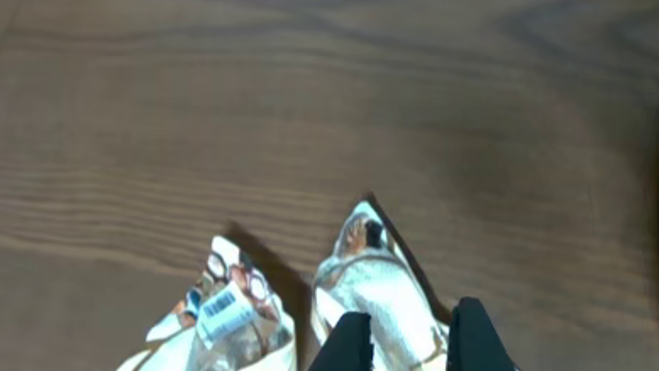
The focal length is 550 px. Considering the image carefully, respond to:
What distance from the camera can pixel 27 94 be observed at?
56.6cm

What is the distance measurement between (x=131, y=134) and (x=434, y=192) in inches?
11.19

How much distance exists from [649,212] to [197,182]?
36.6cm

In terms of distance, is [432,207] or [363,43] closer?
[432,207]

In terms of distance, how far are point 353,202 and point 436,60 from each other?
14.7 cm

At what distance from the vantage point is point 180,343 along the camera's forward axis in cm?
43.2

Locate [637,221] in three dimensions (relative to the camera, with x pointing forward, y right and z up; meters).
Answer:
(0.392, 0.229, -0.027)

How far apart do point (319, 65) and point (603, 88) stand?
0.808ft

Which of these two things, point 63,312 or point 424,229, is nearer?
point 424,229

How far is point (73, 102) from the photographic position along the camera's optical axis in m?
0.549

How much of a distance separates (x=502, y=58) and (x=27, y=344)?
46.0 cm

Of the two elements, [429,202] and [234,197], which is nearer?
[429,202]

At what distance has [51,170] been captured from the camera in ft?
1.734

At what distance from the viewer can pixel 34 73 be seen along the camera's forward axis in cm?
57.3

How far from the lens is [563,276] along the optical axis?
393 millimetres

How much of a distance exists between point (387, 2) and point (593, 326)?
327mm

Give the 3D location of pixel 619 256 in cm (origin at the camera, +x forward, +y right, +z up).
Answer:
(38.8, 21.1, -5.2)

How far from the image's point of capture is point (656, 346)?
36.5 centimetres

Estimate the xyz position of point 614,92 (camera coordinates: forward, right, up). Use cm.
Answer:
(42.7, 23.3, 7.6)

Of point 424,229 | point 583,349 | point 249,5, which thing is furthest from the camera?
point 249,5

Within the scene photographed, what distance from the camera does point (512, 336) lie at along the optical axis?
39.0cm

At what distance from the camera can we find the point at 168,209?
487 mm

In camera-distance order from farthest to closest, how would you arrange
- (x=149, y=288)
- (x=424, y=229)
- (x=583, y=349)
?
(x=149, y=288), (x=424, y=229), (x=583, y=349)
